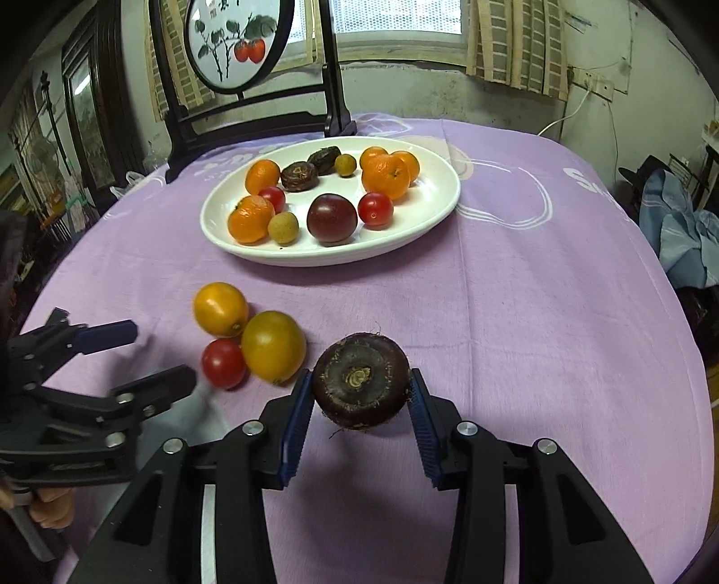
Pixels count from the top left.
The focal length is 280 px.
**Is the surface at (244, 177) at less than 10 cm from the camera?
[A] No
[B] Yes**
A

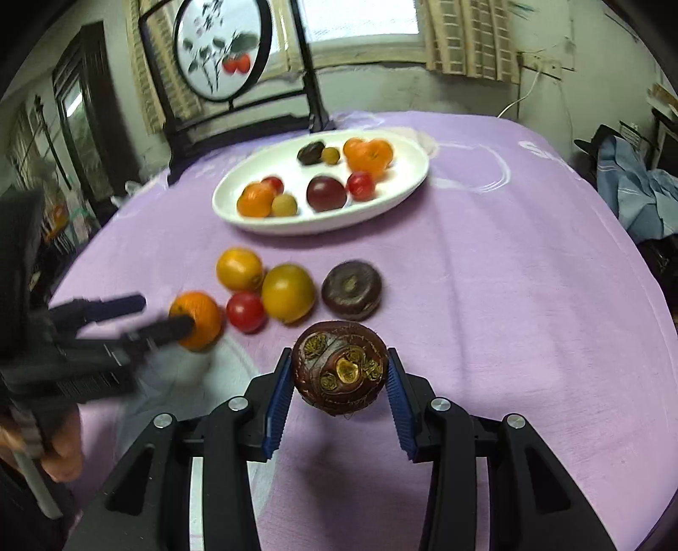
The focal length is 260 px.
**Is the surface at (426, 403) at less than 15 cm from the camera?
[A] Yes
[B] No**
A

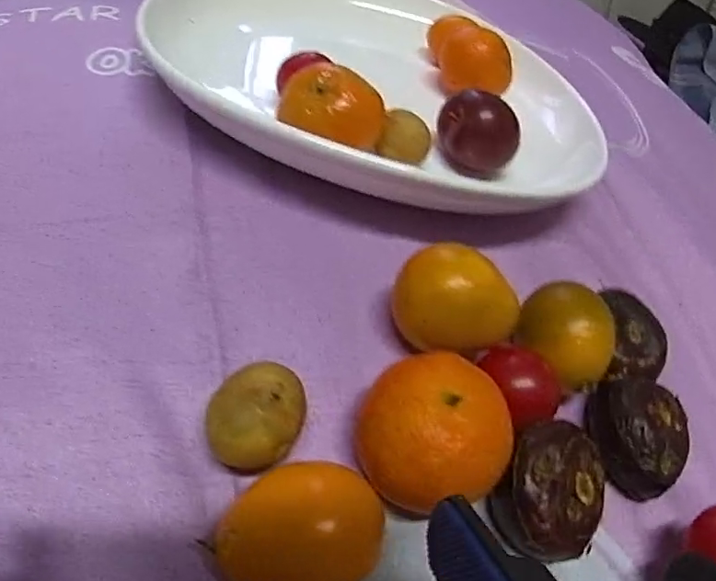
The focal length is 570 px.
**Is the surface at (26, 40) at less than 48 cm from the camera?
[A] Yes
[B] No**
A

